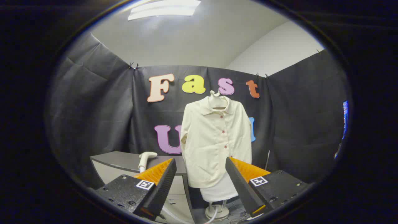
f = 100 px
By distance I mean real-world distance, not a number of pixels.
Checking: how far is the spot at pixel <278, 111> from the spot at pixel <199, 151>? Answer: I'd say 125cm.
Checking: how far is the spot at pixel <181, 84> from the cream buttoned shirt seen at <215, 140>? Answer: I'd say 76cm.
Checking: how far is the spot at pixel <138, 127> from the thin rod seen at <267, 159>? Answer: I'd say 168cm.
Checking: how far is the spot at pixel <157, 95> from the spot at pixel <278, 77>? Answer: I'd say 162cm.
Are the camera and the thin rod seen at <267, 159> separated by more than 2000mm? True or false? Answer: false
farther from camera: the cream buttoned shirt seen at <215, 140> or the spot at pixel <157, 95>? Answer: The spot at pixel <157, 95>, by depth.
